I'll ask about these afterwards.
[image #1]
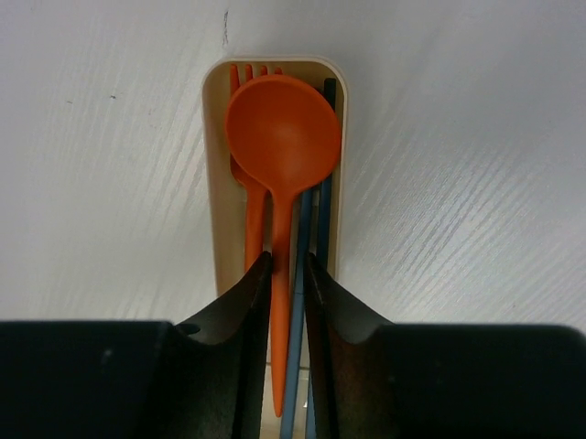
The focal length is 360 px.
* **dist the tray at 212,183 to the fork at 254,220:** 22 mm
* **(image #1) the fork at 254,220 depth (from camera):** 142 mm
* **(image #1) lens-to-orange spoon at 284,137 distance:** 123 mm
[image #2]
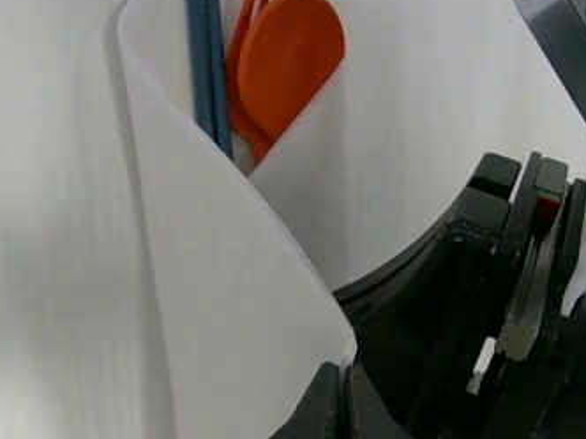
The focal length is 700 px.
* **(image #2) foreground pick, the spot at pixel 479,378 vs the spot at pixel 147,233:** The spot at pixel 479,378
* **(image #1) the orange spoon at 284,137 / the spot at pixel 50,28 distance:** 103 mm
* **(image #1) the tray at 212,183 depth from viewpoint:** 142 mm
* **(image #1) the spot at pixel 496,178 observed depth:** 134 mm
